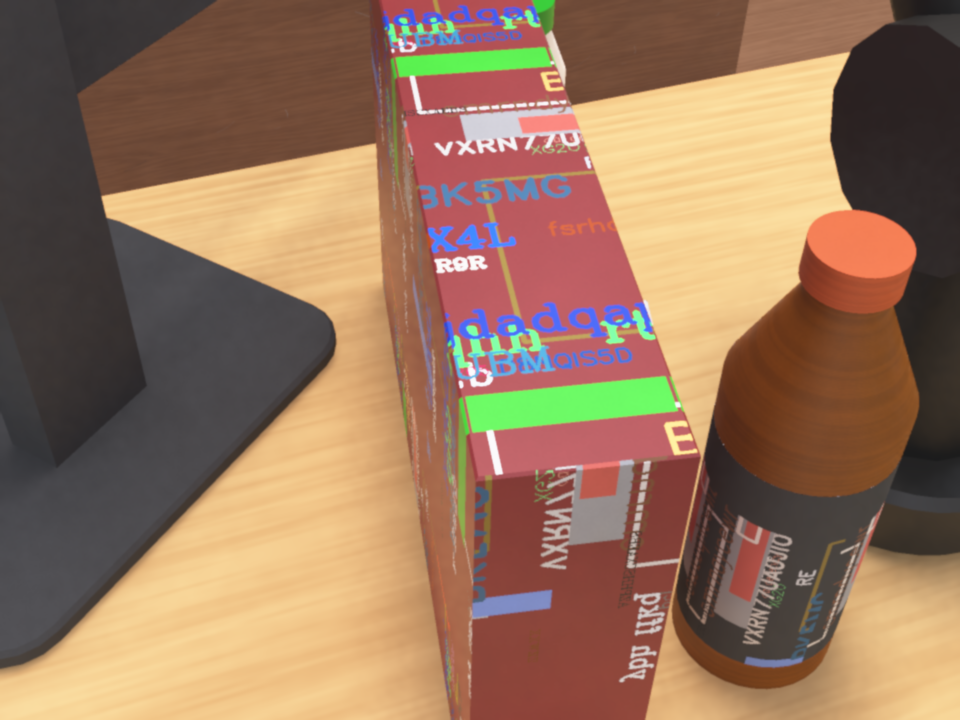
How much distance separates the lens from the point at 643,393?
1.049ft

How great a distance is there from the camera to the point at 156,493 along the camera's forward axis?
51.3 centimetres

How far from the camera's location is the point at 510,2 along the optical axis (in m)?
0.458

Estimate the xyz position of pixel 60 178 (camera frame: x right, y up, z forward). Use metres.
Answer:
(-0.152, 0.066, 0.460)

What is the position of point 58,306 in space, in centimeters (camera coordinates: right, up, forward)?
(-16.1, 2.0, 48.5)

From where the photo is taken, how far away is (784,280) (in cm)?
62.8

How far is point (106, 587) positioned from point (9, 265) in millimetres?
127

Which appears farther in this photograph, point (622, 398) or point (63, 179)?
point (63, 179)

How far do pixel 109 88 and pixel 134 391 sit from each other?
1.637ft

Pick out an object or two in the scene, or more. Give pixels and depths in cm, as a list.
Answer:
- bottle [799, 459]: 37.8 cm

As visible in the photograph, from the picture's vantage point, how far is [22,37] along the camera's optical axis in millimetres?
419

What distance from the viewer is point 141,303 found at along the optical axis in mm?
593

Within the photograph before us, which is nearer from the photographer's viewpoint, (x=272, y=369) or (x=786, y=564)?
(x=786, y=564)

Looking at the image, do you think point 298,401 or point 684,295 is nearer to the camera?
point 298,401

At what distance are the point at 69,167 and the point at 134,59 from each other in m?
0.541

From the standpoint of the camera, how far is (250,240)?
2.109 ft

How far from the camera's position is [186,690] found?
461 mm

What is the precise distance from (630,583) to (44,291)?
0.258m
